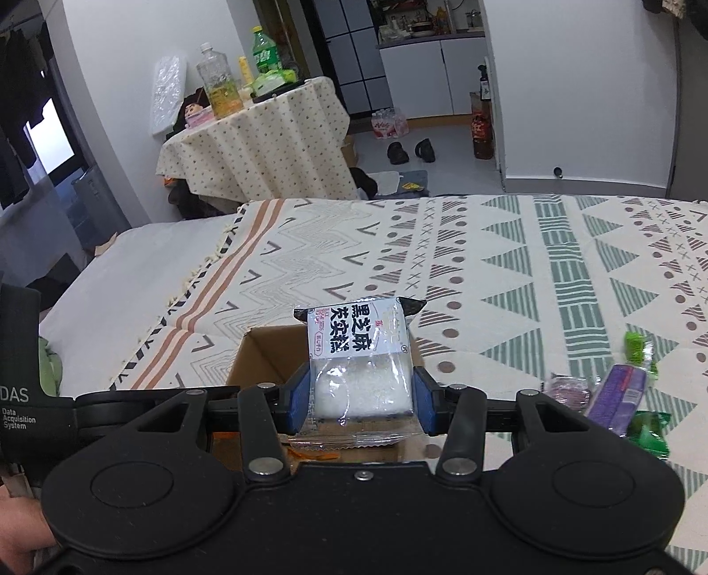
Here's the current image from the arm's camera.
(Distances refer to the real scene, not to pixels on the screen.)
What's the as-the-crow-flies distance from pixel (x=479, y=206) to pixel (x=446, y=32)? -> 253.9 centimetres.
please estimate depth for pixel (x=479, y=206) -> 55.2 centimetres.
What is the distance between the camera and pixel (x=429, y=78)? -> 212.8 centimetres.
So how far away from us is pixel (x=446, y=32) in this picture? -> 205.4 centimetres.
